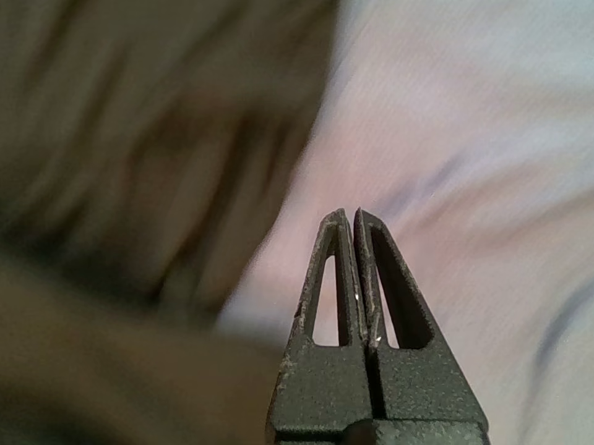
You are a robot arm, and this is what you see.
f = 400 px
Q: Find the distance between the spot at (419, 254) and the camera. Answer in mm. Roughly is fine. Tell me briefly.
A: The depth is 202mm.
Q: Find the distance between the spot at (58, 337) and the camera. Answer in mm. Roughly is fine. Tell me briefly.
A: The depth is 202mm.
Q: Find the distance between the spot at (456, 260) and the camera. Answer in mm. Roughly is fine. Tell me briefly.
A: The depth is 200mm.
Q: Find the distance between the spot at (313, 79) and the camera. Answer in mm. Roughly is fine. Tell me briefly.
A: The depth is 186mm.
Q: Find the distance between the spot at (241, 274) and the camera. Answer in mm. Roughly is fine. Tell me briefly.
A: The depth is 194mm.
